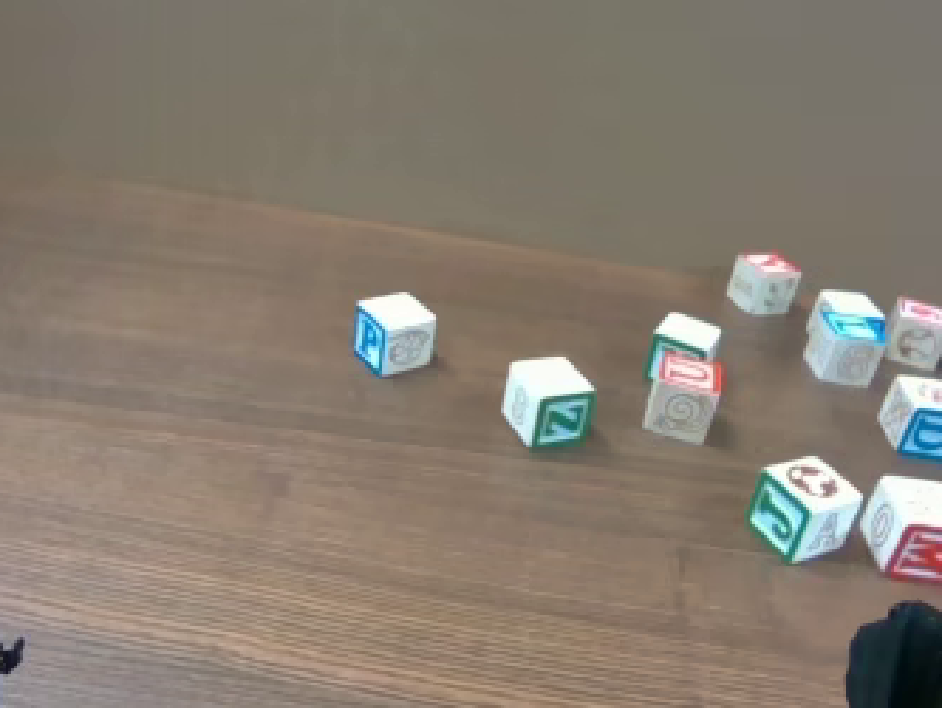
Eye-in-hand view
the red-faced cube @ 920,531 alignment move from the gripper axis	right by 19.5 cm and down by 16.6 cm
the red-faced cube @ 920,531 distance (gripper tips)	34.3 cm
